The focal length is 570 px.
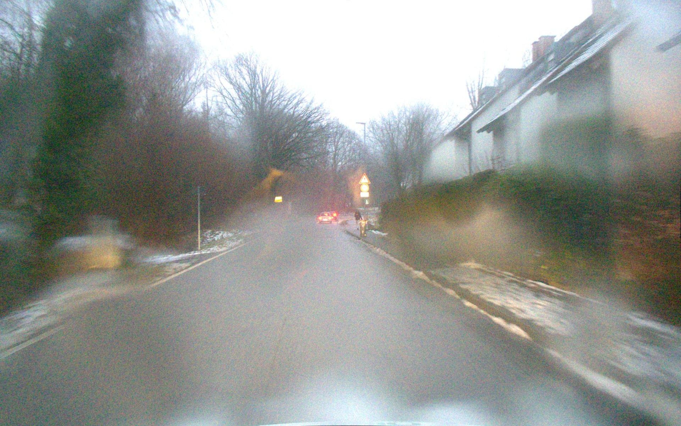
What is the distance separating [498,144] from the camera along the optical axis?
23.7 meters

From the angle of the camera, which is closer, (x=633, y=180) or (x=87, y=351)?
(x=87, y=351)

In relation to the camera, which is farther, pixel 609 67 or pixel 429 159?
pixel 429 159

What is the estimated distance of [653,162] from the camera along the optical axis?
23.0 feet

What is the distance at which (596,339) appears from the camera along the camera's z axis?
6.37 m

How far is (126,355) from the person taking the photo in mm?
6326

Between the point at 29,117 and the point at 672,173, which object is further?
the point at 29,117

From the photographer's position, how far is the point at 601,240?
8.79 meters

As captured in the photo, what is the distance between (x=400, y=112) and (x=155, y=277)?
120ft

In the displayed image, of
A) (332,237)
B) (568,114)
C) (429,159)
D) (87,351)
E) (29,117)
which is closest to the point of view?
(87,351)

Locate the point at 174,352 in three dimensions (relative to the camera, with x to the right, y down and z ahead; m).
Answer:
(-1.93, 1.54, 6.46)

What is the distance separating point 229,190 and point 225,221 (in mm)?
2198

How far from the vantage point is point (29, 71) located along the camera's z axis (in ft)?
46.5

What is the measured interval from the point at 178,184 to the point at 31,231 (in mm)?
14121

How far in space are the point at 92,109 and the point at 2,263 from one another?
447 cm

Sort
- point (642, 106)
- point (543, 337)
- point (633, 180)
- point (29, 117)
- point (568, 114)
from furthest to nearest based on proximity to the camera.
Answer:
point (568, 114)
point (642, 106)
point (29, 117)
point (633, 180)
point (543, 337)

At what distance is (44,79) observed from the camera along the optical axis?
1280 centimetres

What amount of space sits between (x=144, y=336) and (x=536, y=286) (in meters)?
7.00

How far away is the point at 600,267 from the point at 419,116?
37.4 metres

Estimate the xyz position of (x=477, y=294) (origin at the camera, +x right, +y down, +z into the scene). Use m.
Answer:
(2.28, 1.40, 9.95)

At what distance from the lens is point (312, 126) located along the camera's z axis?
59095 mm

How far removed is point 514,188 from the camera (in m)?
12.0

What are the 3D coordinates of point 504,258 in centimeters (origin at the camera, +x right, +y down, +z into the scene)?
(374, 111, 1354)
